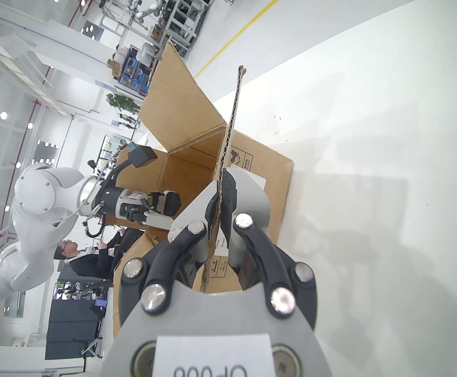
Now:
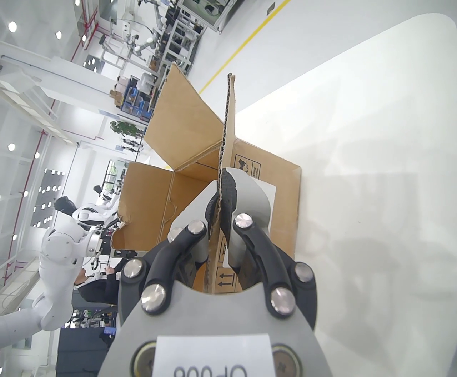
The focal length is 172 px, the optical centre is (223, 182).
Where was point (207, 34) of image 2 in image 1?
[217, 4]
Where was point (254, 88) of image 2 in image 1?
[264, 64]
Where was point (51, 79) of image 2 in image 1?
[47, 44]
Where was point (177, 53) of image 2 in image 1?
[183, 22]
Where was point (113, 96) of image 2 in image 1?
[111, 66]
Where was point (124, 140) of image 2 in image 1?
[120, 115]
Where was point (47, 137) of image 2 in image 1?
[40, 107]
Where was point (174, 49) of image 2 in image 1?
[179, 18]
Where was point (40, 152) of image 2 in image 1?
[33, 123]
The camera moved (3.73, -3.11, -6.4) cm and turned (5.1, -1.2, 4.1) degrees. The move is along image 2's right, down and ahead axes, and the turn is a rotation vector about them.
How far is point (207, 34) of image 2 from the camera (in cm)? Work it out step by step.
Same point in image 1: (217, 4)
Lens distortion: too large to triangulate
Depth ≈ 389.6 cm
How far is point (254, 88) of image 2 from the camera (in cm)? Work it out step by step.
Same point in image 1: (264, 64)
Lens distortion: small
With the camera's turn undone = (264, 64) rotated by (-5.1, 1.2, -4.1) degrees = (258, 82)
Parallax in y = 82 − 88 = -6 px, too small to triangulate
Depth ≈ 168.9 cm
